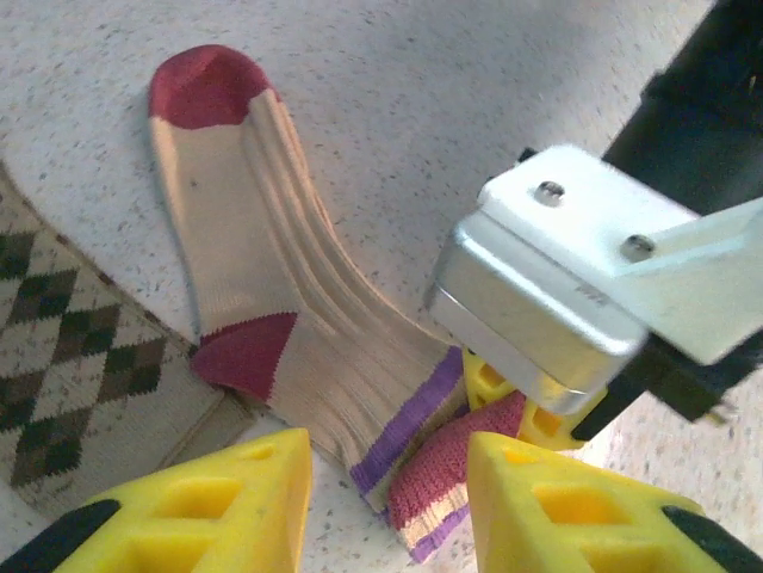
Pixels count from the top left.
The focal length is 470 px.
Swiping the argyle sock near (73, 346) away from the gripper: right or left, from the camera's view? left
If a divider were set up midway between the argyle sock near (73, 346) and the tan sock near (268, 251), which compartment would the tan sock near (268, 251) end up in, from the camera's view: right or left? right
